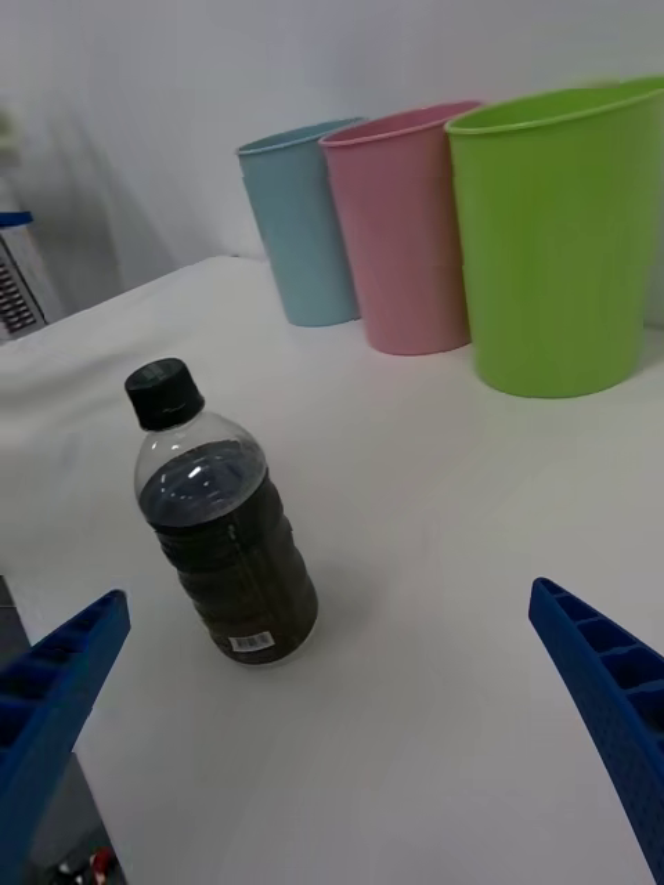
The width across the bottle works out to 62 mm.
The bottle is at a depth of 258 mm.
